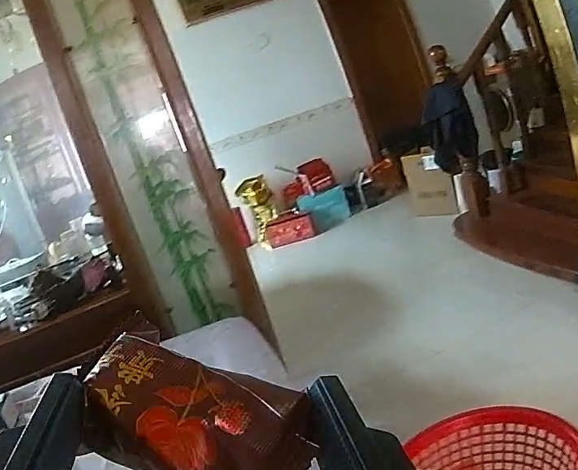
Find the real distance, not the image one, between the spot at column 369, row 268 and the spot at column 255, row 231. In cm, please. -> 156.5 centimetres
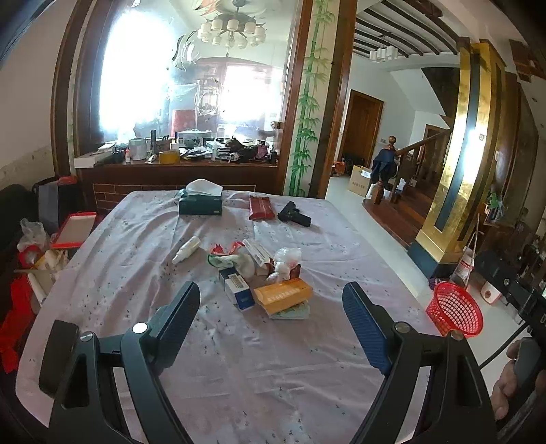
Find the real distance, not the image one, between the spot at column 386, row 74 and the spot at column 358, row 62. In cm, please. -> 85.3 centimetres
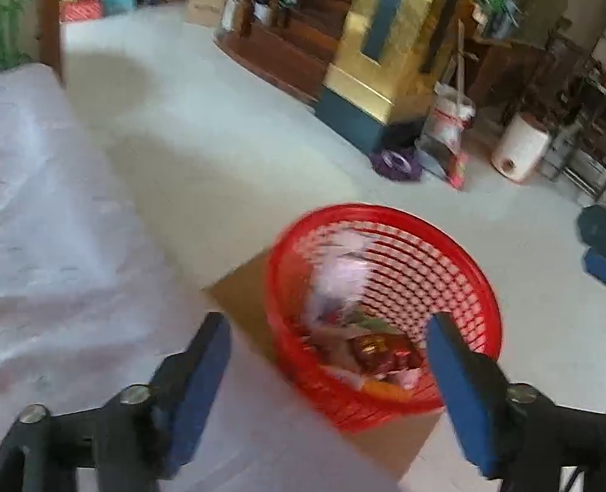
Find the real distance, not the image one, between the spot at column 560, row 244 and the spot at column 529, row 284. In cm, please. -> 57.5 centimetres
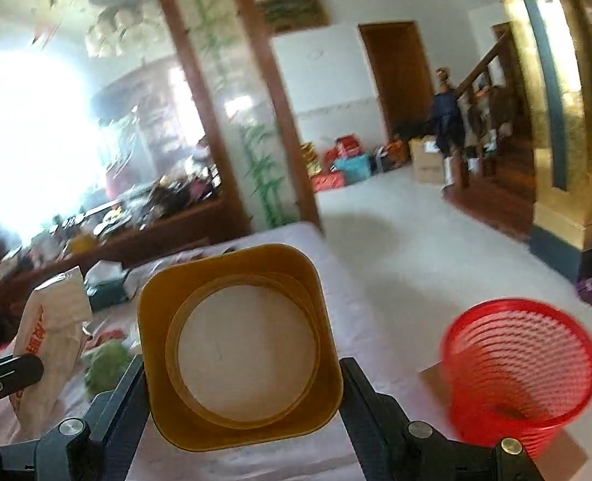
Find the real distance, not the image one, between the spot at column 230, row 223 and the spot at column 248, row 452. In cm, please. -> 89.1 centimetres
